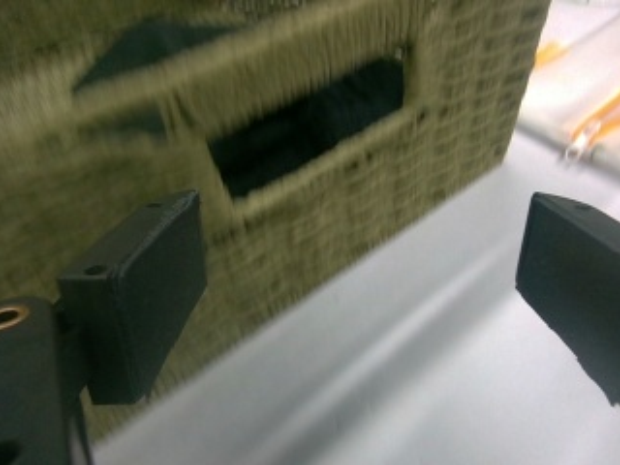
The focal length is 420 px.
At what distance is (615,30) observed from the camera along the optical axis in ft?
1.096

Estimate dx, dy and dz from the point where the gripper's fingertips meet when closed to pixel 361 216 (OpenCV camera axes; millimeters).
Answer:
(5, -14, 68)

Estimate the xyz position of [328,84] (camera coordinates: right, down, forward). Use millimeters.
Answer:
(9, -74, 210)

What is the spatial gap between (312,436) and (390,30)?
14.1 cm

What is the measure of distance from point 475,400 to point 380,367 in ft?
0.121

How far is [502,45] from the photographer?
0.175m

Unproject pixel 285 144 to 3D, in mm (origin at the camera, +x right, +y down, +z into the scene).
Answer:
(-11, -42, 201)

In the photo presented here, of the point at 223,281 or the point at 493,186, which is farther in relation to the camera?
the point at 493,186

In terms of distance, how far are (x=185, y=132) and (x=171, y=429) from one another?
0.112 m

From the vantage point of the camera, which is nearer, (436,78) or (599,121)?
(436,78)

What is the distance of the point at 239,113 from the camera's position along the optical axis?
0.116 meters

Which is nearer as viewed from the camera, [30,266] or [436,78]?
[30,266]

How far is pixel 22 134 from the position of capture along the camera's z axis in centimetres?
8.9

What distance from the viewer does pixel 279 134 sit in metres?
0.199

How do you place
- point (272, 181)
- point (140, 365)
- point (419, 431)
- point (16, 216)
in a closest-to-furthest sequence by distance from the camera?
1. point (140, 365)
2. point (16, 216)
3. point (419, 431)
4. point (272, 181)

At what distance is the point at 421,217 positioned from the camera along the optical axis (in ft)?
0.704

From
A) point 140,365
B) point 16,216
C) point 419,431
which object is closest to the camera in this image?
point 140,365

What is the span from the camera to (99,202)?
10.6 cm

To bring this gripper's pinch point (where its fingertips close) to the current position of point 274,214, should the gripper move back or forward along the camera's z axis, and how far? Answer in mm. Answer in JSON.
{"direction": "forward", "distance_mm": 34}

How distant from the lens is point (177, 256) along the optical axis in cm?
8.8

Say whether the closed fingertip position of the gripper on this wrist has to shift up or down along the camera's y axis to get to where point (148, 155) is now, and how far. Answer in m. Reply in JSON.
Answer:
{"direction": "up", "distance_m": 0.025}

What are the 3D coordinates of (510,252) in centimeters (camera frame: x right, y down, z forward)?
(9.6, 1.0, 19.4)

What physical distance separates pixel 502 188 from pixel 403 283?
8.5 centimetres

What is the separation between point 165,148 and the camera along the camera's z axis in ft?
0.355

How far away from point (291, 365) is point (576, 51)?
32.5cm

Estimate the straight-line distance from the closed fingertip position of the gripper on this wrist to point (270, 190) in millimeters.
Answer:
45

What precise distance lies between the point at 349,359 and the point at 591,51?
0.317 m
